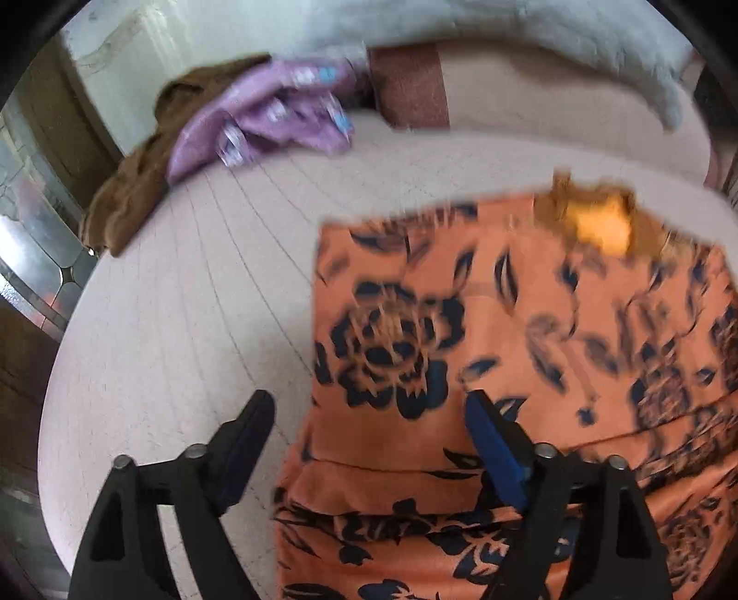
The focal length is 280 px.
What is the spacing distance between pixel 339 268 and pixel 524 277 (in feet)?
0.366

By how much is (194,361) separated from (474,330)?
19.4cm

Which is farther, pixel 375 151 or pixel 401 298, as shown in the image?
pixel 375 151

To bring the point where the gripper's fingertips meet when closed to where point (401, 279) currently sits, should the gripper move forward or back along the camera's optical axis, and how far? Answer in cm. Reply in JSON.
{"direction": "forward", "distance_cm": 3.1}

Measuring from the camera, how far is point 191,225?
0.954ft

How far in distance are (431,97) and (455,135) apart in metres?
0.075

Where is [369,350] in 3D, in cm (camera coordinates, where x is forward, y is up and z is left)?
(13.7, -1.6, -0.1)

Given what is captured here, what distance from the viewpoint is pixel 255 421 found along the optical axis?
8.8 cm

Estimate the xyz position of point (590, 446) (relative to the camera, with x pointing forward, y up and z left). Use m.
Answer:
(0.097, -0.064, -0.110)

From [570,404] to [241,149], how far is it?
1.336ft

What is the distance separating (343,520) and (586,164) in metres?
0.443

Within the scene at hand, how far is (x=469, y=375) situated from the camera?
0.132m

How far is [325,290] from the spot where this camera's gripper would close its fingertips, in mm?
65

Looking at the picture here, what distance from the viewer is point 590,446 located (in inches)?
3.81

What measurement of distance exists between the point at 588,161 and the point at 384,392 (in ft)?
1.330

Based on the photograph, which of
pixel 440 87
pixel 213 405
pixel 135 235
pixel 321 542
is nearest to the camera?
pixel 321 542

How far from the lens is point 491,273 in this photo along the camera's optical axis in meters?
0.149

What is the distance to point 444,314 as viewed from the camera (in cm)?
14.5

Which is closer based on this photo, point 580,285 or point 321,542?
point 321,542

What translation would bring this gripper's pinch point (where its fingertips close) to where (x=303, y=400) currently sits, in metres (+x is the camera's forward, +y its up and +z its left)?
(0.027, -0.014, 0.038)

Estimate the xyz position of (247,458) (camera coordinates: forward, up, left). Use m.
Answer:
(0.077, -0.045, 0.039)

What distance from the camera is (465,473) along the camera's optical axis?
0.103 metres

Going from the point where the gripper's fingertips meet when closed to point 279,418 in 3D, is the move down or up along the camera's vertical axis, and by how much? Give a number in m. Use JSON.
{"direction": "down", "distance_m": 0.025}

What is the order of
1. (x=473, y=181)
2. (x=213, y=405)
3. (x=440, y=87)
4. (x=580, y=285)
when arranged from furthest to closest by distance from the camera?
(x=440, y=87) → (x=473, y=181) → (x=213, y=405) → (x=580, y=285)

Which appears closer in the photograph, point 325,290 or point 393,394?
point 393,394

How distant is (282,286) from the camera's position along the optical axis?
20.7cm

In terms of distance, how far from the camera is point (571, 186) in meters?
0.185
